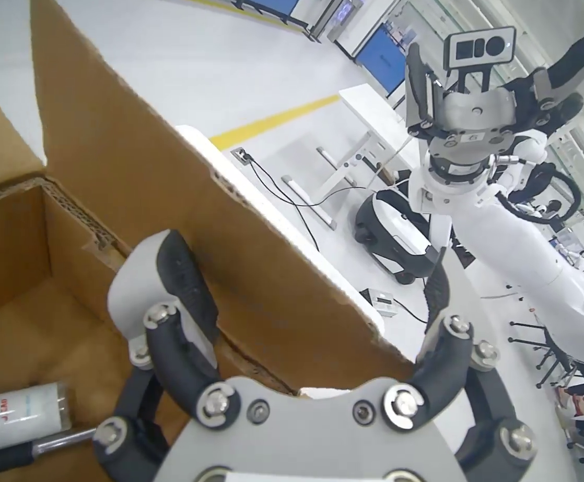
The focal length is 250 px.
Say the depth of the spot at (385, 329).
1.51 metres.
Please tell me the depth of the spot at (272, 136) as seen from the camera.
1.96 metres.
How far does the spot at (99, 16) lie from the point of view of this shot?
1.48 metres.
